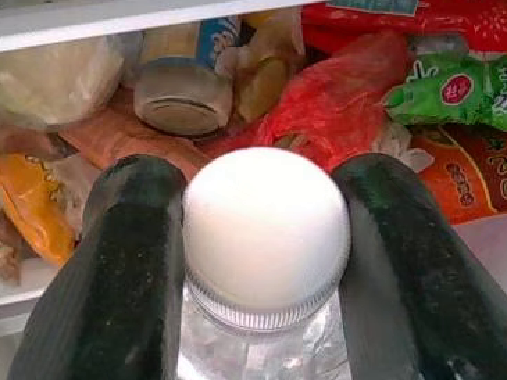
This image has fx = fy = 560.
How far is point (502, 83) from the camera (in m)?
0.424
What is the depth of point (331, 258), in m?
0.087
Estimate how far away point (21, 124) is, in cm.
43.6
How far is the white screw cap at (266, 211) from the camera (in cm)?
9.2
